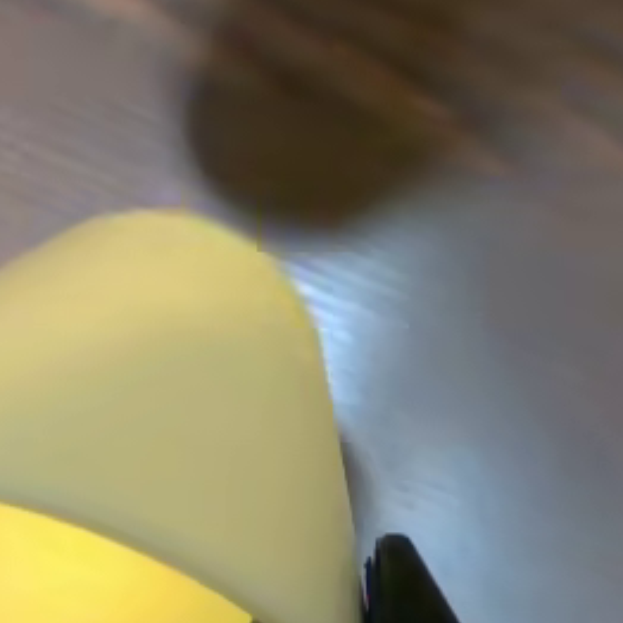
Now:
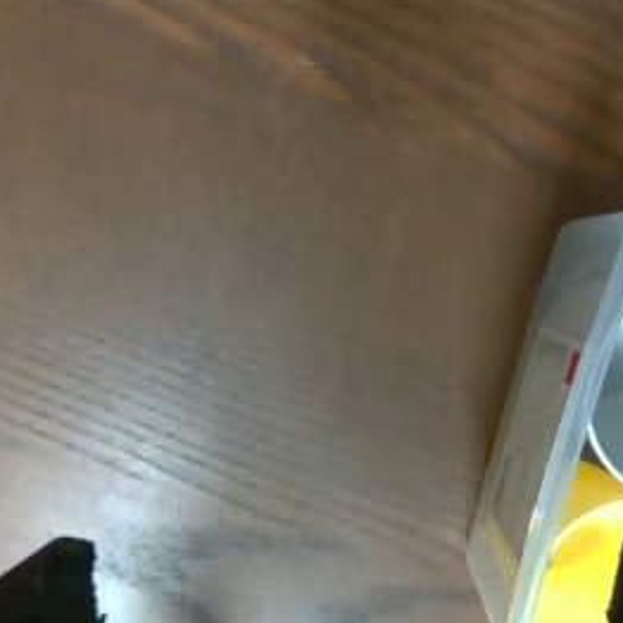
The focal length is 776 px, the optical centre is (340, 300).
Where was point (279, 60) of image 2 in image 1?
[374, 96]
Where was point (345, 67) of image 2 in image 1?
[490, 107]
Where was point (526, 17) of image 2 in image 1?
out of view
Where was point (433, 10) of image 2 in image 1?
out of view
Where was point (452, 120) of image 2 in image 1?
out of view
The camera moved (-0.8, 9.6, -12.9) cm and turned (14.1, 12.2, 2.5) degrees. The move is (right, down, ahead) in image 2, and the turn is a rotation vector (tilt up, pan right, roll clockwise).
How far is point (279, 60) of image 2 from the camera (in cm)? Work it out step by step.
Match in image 1: (374, 96)
Lens distortion: small
With the camera's turn undone = (374, 96) rotated by (-14.1, -12.2, -2.5) degrees = (204, 293)
Parallax in y = 293 - 60 = 233 px
Pixels from centre = 293 - 300 = -7 px
Depth = (focal length * move down - pixels from centre * move ahead) / parallax = (776 * 9.6 - (-7) * (-12.9)) / 233 = (7449.6 - 90.3) / 233 = 7359.3 / 233 = 31.6 cm
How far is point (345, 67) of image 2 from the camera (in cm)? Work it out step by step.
Match in image 1: (490, 107)
Lens distortion: small
With the camera's turn undone = (490, 107) rotated by (-14.1, -12.2, -2.5) degrees = (316, 301)
Parallax in y = 301 - 67 = 234 px
Pixels from centre = 301 - 300 = 1 px
Depth = (focal length * move down - pixels from centre * move ahead) / parallax = (776 * 9.6 - 1 * (-12.9)) / 234 = (7449.6 - (-12.9)) / 234 = 7462.5 / 234 = 31.9 cm
